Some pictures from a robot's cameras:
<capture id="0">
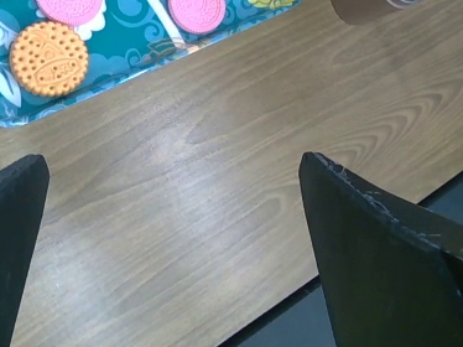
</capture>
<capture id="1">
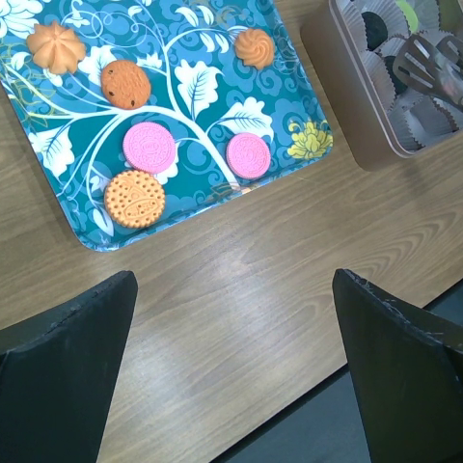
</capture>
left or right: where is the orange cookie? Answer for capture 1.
left
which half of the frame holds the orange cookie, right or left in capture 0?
left
